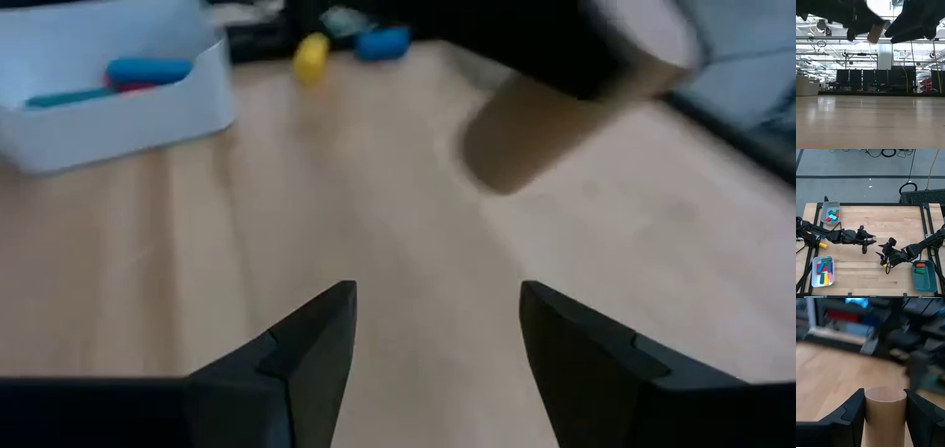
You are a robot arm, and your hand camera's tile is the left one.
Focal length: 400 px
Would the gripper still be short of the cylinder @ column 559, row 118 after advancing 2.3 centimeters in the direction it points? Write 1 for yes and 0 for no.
0
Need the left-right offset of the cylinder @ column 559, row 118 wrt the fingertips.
About 3.0 centimeters to the right.
